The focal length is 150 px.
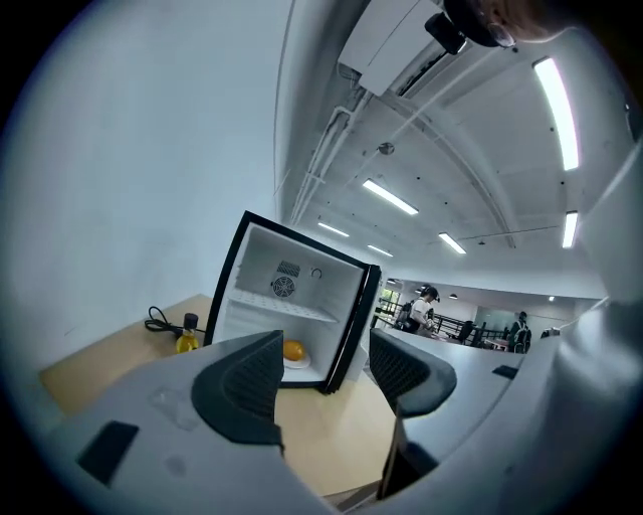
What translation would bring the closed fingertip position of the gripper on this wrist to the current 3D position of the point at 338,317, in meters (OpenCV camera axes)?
(0.038, 0.150, 0.376)

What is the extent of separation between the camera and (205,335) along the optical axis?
11.22 inches

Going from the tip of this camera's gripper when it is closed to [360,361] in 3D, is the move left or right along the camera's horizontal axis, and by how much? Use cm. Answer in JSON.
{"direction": "right", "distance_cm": 10.9}

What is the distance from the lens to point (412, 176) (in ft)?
8.149

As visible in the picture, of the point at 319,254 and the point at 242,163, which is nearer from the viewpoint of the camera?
the point at 319,254

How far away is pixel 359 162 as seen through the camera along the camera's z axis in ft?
8.680

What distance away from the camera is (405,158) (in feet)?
7.137

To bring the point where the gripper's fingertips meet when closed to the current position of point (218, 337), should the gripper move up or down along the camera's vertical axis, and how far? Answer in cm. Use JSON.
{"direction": "down", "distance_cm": 15.1}

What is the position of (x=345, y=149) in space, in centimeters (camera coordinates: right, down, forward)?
(38.4, -197.7, 244.2)

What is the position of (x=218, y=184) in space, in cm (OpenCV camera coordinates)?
(-53.5, -36.5, 63.5)

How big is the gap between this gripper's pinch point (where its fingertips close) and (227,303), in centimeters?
34.1

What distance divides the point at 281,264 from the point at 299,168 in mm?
2905

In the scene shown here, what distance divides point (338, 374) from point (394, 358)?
470 mm

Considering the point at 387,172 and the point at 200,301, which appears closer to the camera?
the point at 200,301

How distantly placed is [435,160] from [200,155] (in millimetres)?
2992

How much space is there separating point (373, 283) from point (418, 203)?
3.620m

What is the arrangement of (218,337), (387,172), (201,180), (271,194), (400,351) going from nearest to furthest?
1. (400,351)
2. (218,337)
3. (201,180)
4. (271,194)
5. (387,172)

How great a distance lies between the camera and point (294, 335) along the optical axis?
1.948ft

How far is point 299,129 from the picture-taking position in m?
1.560

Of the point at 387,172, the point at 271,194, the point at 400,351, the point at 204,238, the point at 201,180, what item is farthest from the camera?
the point at 387,172

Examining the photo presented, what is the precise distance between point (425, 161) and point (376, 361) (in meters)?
3.077

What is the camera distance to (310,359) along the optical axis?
0.502 m

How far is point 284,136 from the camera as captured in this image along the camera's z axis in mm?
1238

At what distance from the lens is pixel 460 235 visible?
338.1 centimetres

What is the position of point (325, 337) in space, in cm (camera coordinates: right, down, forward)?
(0.3, 28.6, 49.9)

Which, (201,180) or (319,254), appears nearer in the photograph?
(319,254)

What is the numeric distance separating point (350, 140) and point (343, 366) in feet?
9.767
